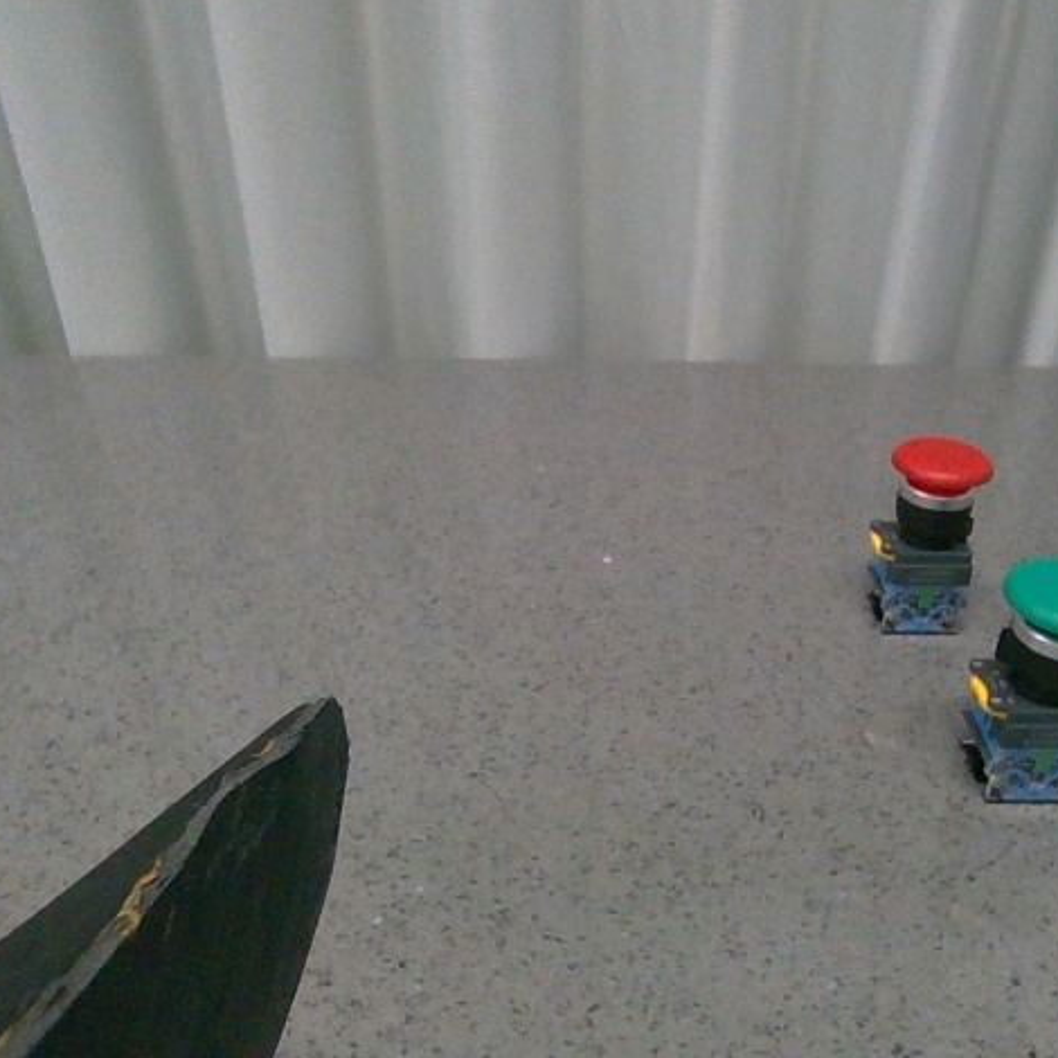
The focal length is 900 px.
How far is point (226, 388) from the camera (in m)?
0.629
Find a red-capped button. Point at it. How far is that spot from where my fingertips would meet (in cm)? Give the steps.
Where the fingertips would meet: pixel (699, 720), depth ≈ 10.2 cm
Red-capped button: pixel (939, 467), depth ≈ 34.1 cm
Ahead = object depth - fingertip depth = 34.1 - 10.2 = 23.9 cm
Right of the fingertips ≈ 11.3 cm
Down from the fingertips ≈ -4.6 cm
Straight-line distance = √(ahead² + right² + down²) = √(23.9² + 11.3² + (-4.6)²) = 26.8 cm
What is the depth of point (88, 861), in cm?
26.9
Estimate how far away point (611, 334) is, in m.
0.672
